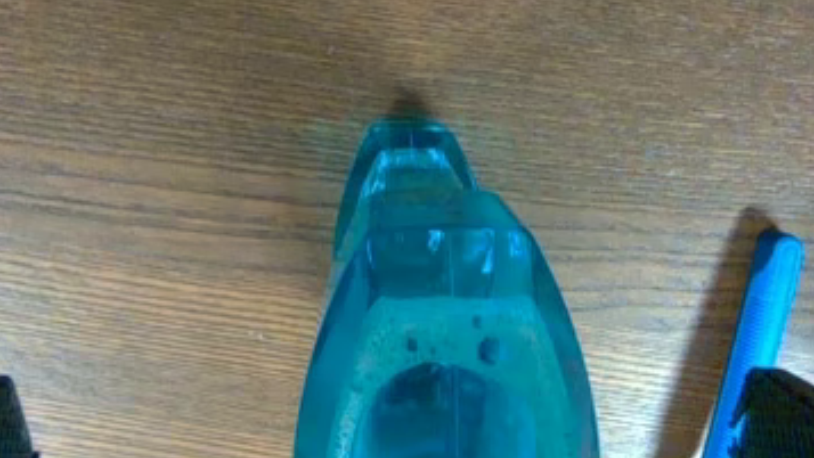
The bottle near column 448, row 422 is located 17 millimeters from the end effector's fingertips.
